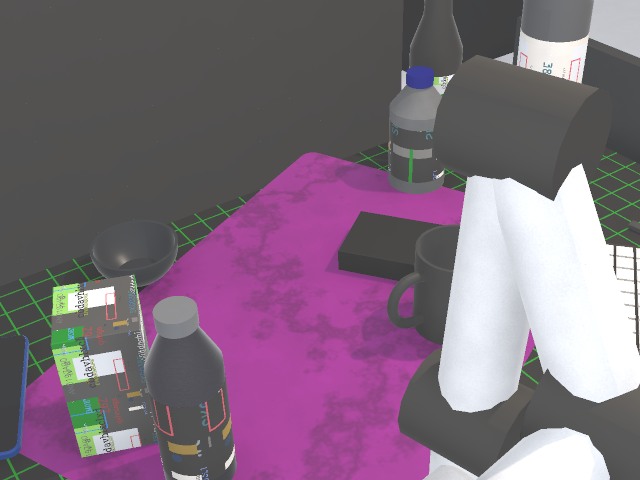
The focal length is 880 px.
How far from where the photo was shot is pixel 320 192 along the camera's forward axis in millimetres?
1013

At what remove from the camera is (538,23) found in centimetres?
96.9

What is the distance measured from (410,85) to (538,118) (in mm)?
584

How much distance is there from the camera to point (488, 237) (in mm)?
419

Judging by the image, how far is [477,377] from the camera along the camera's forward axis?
0.46 meters

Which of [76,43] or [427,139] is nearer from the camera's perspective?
[427,139]

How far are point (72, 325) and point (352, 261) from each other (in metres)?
0.32

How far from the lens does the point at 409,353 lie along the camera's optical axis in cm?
78.8

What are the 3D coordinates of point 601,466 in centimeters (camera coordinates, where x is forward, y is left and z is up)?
(38.1, -12.2, -9.8)

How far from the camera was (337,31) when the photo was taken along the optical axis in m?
1.29

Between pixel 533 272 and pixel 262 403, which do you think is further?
pixel 262 403

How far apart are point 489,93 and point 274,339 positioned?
460mm

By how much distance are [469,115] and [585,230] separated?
0.238ft

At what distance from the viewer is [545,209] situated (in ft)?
1.28

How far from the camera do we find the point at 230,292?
86.7cm

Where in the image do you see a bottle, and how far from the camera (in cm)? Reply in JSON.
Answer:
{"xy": [189, 396], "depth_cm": 60.5}

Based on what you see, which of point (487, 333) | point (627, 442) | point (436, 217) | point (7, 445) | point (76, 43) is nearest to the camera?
point (627, 442)

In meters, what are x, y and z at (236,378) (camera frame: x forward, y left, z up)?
(0.769, 0.073, -0.121)
